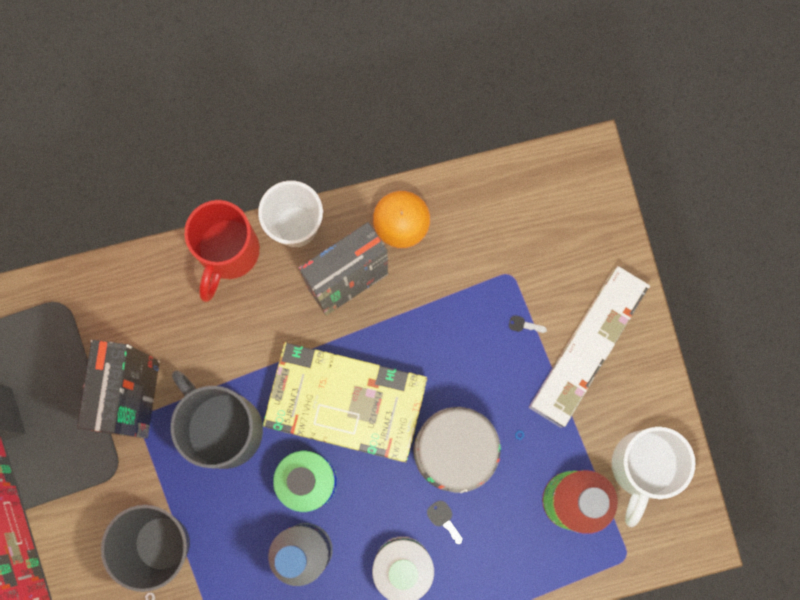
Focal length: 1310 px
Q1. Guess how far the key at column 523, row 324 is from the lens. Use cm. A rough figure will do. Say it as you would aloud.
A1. One hundred fifty-three centimetres

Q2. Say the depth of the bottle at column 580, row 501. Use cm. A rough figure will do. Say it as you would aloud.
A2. One hundred thirty-two centimetres

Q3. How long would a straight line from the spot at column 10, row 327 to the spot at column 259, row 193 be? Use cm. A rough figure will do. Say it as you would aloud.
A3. Seventy-nine centimetres

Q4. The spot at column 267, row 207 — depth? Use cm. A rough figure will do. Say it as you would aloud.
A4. One hundred forty-eight centimetres

